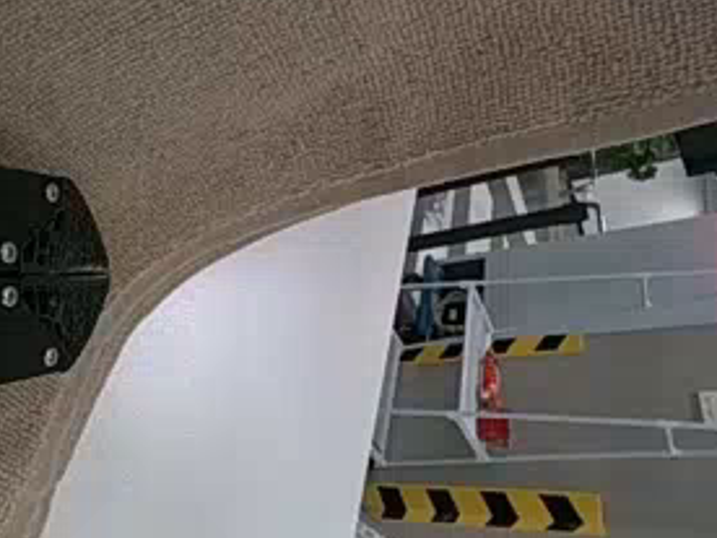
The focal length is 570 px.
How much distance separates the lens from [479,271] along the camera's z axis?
2.616 metres

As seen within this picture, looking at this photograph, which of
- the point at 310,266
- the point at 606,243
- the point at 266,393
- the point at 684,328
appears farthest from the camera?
the point at 606,243

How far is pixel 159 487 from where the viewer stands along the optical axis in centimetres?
23.2

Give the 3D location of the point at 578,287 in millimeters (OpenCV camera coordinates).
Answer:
(848, 71, 2307)

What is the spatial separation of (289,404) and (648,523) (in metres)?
1.765

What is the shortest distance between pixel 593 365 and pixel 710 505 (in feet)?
1.840

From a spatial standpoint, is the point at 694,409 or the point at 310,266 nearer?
the point at 310,266

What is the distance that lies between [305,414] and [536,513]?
1.751 m

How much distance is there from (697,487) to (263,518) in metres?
1.804

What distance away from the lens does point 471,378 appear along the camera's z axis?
1.889 m

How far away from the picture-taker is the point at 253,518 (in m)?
0.281

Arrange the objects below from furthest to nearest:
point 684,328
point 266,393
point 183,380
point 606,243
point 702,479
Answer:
point 606,243 → point 684,328 → point 702,479 → point 266,393 → point 183,380

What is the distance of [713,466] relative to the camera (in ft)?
5.655

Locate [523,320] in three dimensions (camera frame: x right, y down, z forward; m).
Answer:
(0.648, 0.207, 2.335)

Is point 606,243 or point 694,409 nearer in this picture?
point 694,409

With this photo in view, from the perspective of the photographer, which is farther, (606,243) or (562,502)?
(606,243)

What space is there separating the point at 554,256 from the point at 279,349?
234.0 cm

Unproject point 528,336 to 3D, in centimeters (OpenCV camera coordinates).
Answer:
(65.6, 26.5, 229.2)

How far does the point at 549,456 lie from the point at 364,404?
1629mm

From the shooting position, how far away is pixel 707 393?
1871 millimetres

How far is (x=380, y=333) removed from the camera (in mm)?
456

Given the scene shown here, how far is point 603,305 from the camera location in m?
2.224

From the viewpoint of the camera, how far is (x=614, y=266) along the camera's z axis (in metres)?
2.341
